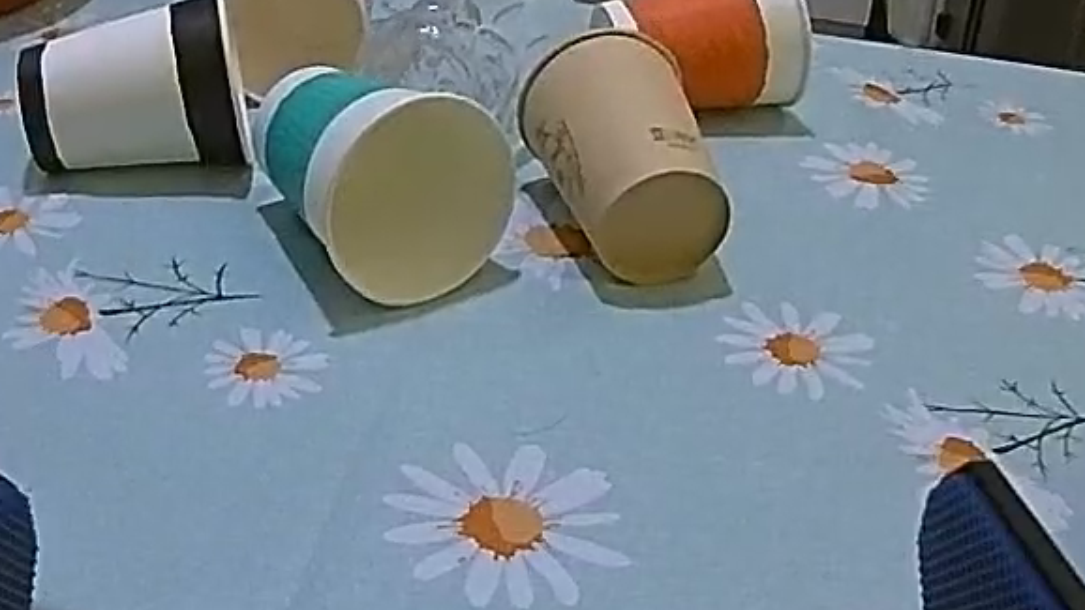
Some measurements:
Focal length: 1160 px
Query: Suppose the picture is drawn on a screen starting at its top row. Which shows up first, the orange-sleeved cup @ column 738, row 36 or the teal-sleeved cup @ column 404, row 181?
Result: The orange-sleeved cup.
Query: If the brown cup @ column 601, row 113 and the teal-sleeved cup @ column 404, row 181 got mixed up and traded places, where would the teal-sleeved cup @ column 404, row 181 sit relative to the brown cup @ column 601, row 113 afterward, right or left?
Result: Right.
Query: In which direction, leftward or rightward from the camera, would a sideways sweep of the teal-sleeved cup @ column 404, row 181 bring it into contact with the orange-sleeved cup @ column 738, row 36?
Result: Rightward.
